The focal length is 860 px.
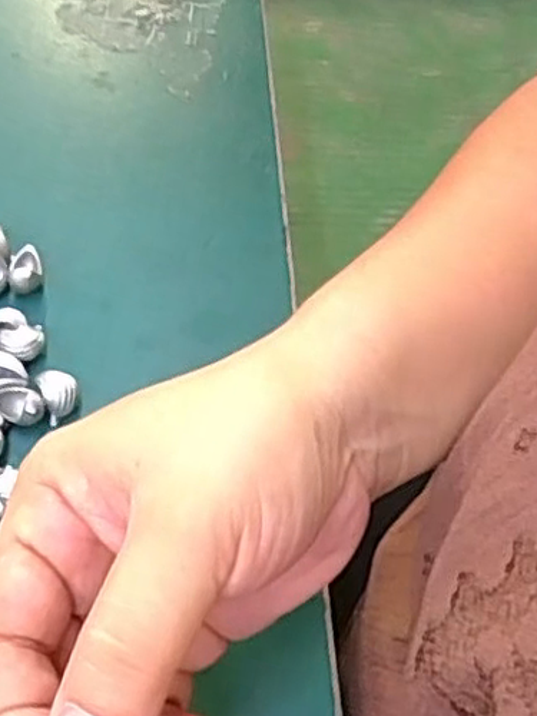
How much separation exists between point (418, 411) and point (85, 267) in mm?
155

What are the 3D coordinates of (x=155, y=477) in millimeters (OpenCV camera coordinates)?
(-25, 26, 194)

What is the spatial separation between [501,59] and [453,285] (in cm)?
132.7

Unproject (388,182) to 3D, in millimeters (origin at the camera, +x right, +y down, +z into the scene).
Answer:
(184, -270, 1306)

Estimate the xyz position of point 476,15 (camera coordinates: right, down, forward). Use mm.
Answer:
(367, -604, 1477)

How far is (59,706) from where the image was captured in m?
0.185

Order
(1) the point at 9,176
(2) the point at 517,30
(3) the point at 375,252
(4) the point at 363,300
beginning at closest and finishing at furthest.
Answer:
(4) the point at 363,300 → (3) the point at 375,252 → (1) the point at 9,176 → (2) the point at 517,30

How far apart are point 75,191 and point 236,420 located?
186 mm

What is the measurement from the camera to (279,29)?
57.02 inches

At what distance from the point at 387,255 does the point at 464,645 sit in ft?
0.357

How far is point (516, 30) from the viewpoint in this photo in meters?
1.460

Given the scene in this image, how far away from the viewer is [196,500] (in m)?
0.186

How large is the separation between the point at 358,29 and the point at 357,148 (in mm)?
279

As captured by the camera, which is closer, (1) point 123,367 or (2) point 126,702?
(2) point 126,702

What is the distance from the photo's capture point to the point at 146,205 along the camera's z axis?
1.148 feet

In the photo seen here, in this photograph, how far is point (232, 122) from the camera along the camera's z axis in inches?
14.70

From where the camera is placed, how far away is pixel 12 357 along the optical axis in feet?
0.996

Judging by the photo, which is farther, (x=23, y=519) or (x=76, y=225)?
(x=76, y=225)

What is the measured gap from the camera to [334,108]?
1367 millimetres

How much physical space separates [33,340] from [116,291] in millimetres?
39

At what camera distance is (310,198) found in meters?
1.265

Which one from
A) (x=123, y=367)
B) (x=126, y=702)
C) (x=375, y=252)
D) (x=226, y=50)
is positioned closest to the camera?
(x=126, y=702)

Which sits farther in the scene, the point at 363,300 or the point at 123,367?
the point at 123,367
